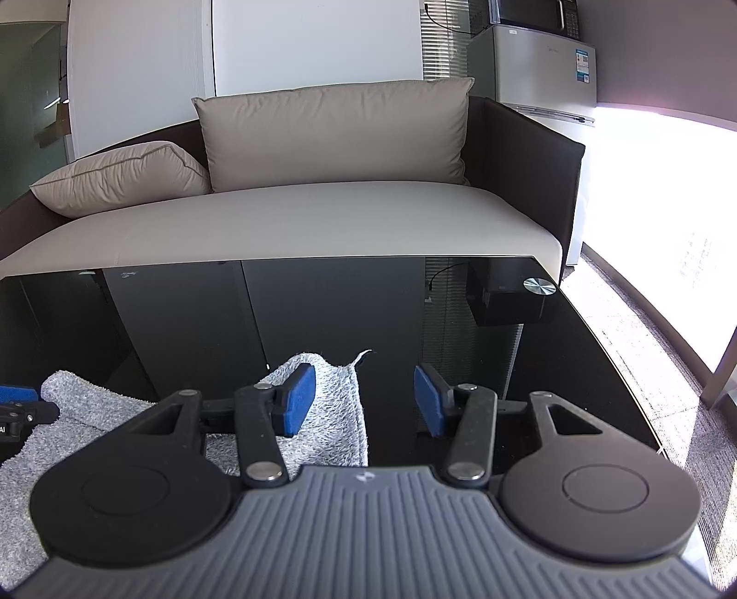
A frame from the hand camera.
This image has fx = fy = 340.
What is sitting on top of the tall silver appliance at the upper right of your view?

It is a microwave oven.

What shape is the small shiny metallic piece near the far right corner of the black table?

Round, like a disc.

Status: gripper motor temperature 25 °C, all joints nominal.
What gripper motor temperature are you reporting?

My gripper motor temperature is 25 °C.

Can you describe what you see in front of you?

My gripper is over a glossy black table with a grey cloth on it, with a light-coloured sofa with cushions behind the table and a bright floor area to the right.

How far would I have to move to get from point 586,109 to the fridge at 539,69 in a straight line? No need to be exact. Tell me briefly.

I'd say 0.26 m.

